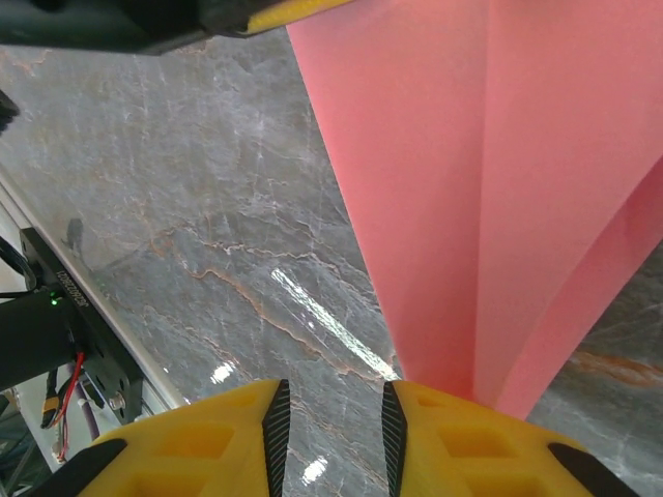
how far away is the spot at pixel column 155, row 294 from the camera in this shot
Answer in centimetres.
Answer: About 22.9 centimetres
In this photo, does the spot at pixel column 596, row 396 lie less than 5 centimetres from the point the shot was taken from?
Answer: No
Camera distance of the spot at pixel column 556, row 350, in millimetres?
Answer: About 91 millimetres
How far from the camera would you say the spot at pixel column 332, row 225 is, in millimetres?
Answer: About 127 millimetres
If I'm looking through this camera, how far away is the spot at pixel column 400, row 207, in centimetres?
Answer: About 10.9 centimetres
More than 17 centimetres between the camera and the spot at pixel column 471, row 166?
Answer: No
